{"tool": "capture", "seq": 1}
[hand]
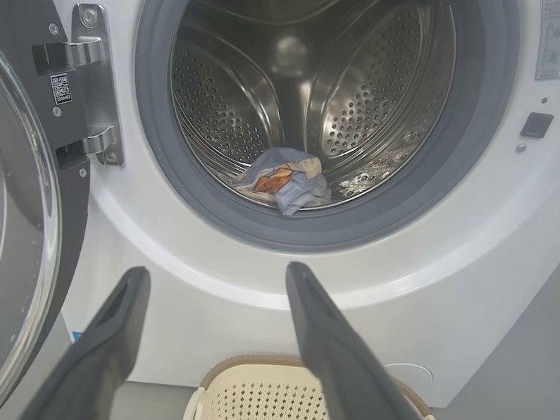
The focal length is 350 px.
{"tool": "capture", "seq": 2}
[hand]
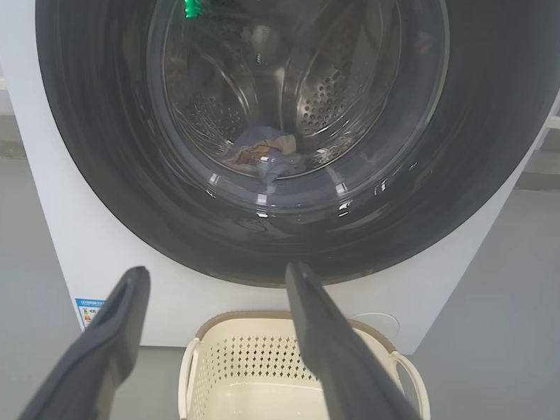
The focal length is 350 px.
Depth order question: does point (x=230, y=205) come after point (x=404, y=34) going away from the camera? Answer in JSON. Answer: {"result": true}
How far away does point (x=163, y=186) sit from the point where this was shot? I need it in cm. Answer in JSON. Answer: {"result_cm": 37.8}
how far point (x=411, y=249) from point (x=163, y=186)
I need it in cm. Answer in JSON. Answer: {"result_cm": 29.8}
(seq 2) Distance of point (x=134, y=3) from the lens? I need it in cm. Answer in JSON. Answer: {"result_cm": 29.5}
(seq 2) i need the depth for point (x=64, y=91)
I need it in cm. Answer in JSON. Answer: {"result_cm": 28.7}
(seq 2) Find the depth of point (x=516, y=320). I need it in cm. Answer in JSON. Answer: {"result_cm": 77.3}
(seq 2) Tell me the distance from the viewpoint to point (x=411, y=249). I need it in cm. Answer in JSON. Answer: {"result_cm": 42.9}
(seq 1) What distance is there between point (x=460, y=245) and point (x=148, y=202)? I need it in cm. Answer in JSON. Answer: {"result_cm": 33.8}
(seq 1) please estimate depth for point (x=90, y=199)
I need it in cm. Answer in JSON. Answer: {"result_cm": 32.6}
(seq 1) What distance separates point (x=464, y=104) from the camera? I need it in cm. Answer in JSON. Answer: {"result_cm": 34.0}
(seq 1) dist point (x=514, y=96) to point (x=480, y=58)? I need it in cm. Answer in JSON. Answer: {"result_cm": 4.7}
